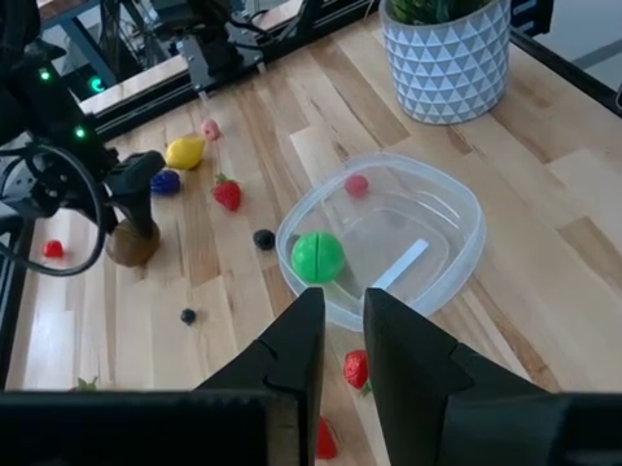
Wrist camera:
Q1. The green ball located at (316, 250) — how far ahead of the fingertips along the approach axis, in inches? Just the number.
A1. 10.0

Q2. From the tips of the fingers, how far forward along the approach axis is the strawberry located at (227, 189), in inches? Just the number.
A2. 15.6

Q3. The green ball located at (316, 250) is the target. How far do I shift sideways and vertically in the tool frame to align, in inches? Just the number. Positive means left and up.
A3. (0.3, -3.3)

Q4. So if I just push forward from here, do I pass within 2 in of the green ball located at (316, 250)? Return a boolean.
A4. False

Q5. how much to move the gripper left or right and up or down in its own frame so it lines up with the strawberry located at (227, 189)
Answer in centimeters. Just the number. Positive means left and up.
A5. (11.4, -6.3)

